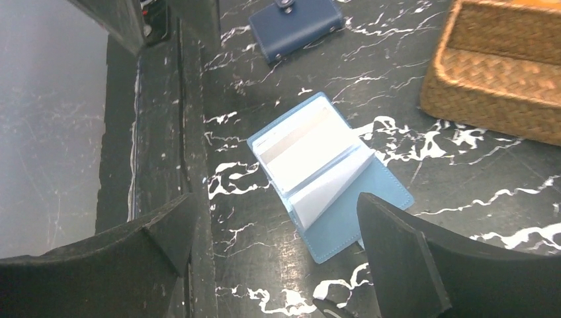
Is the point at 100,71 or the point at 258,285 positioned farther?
the point at 100,71

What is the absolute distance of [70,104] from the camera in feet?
1.438

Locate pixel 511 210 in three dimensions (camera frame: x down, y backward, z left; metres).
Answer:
(0.042, -0.246, -0.199)

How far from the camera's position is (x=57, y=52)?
1.607 feet

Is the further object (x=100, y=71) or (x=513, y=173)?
(x=100, y=71)

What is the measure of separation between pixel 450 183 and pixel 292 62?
222mm

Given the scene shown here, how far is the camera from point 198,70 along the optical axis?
0.393 meters

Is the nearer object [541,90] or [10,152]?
[541,90]

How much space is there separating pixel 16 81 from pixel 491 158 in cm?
70.9

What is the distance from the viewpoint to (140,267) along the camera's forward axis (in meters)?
0.087

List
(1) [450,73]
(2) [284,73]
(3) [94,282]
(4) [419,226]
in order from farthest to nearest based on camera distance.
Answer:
(2) [284,73]
(1) [450,73]
(4) [419,226]
(3) [94,282]

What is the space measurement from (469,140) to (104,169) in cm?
42.9

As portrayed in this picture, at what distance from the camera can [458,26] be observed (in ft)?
0.907

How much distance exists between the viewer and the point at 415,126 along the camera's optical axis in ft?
0.953

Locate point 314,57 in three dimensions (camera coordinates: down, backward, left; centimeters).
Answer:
(-12.6, -34.8, -4.1)

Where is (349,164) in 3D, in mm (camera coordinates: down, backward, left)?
(3, -281, -67)

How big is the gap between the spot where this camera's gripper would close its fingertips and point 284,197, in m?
0.145

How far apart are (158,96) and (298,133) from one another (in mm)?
221

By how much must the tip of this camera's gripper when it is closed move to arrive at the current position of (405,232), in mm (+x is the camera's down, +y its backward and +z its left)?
(5, 58, -48)

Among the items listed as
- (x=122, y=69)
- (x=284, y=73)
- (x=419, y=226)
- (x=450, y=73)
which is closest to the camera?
(x=419, y=226)

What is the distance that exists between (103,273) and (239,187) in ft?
0.826

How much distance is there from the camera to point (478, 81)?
28.6 cm

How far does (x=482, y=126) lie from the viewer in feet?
0.871

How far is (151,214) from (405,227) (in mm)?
92

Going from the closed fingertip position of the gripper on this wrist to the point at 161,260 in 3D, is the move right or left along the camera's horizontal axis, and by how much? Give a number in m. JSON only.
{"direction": "left", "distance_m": 0.035}

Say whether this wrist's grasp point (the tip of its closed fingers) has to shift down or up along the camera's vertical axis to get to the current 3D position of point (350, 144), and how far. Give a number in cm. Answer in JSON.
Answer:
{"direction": "up", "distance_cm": 3.5}

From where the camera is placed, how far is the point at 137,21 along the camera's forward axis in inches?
6.96
